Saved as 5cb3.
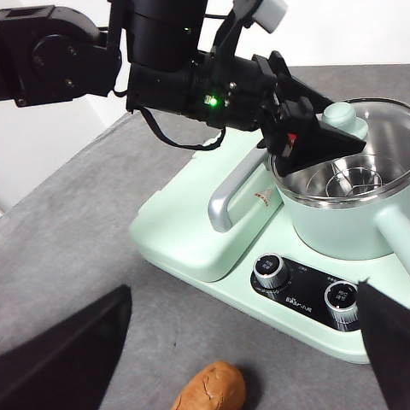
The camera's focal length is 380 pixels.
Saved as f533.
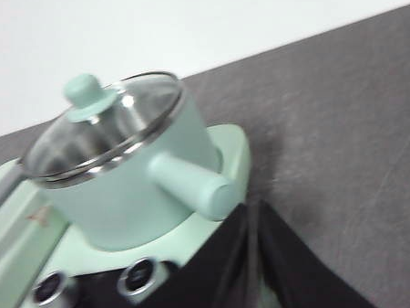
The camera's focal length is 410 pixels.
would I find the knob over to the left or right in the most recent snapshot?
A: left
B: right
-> A: left
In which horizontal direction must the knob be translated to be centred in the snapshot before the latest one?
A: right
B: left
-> B: left
